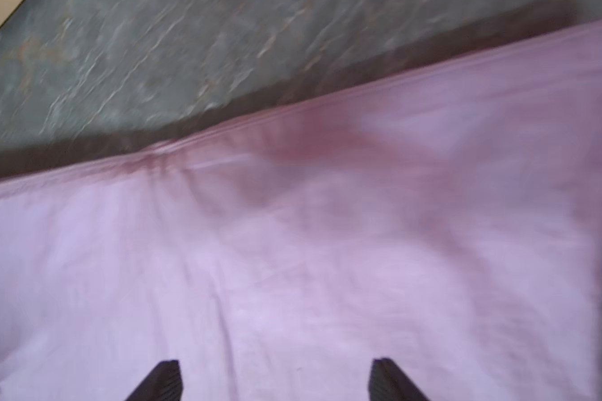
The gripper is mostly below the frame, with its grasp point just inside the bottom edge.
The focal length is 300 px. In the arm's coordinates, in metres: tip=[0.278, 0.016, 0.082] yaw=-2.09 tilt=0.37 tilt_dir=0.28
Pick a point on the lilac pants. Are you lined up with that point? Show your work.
Lilac pants: at (265, 234)
Going straight down, the gripper lands at: (304, 293)
Gap right in the picture: about -0.021 m
Gap up in the picture: about 0.026 m
Picture right, in the arm's axes = (cos(yaw), sin(yaw)) = (cos(-2.09), sin(-2.09)) = (-0.496, -0.868)
Picture up, in the arm's axes = (-sin(yaw), cos(yaw)) = (0.868, -0.496)
Move = gap right * picture right + gap up * picture up = -0.021 * (-0.496, -0.868) + 0.026 * (0.868, -0.496) = (0.033, 0.005) m
New position = tip + move = (0.278, 0.016) + (0.033, 0.005) = (0.311, 0.021) m
Length of the move = sqrt(0.033^2 + 0.005^2) = 0.033 m
Lined up (within 0.02 m)? 0.033 >= 0.02, so no
